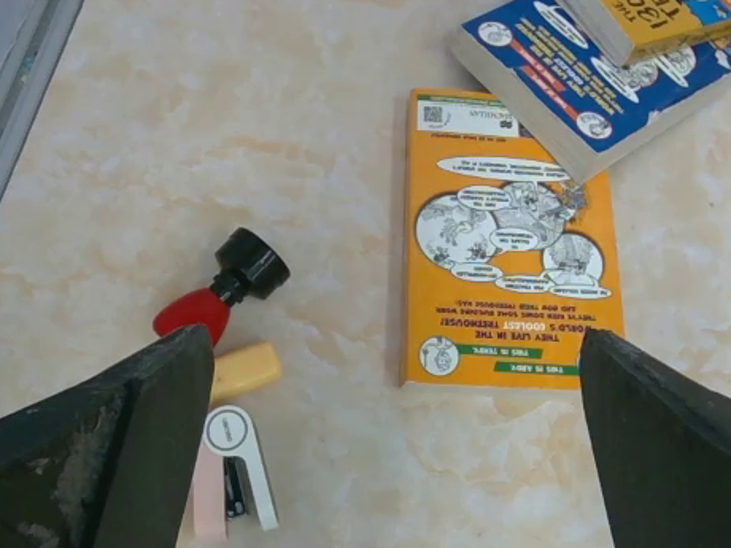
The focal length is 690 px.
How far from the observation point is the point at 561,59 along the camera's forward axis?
0.441m

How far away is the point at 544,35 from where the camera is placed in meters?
0.450

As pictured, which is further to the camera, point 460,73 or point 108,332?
point 460,73

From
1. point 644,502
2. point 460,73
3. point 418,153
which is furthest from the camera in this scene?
point 460,73

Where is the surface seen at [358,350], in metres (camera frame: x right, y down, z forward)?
(-0.004, 0.045, 0.408)

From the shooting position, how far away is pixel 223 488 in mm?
352

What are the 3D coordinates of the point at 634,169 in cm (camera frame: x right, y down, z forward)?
(18.7, -7.3, 46.9)

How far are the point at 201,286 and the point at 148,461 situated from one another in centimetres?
30.7

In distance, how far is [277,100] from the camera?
464 mm

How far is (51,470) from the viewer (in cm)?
8.3

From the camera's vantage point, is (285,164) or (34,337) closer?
(34,337)

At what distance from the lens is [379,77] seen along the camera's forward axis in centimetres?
47.7

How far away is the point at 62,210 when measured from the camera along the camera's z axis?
0.423 metres

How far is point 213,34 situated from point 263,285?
0.201 metres

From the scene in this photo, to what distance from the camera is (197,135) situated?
1.472 feet

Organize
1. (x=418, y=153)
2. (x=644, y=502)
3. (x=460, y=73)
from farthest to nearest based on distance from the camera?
(x=460, y=73) > (x=418, y=153) > (x=644, y=502)

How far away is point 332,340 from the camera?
40.8 cm

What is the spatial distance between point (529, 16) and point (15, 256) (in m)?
0.361

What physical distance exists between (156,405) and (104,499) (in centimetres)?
2.1

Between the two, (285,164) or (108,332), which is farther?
(285,164)

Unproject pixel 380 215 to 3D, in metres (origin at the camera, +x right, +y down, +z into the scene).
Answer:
(0.010, -0.038, 0.440)

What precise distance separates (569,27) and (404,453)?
0.983 feet

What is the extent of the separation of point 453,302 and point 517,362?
0.050m
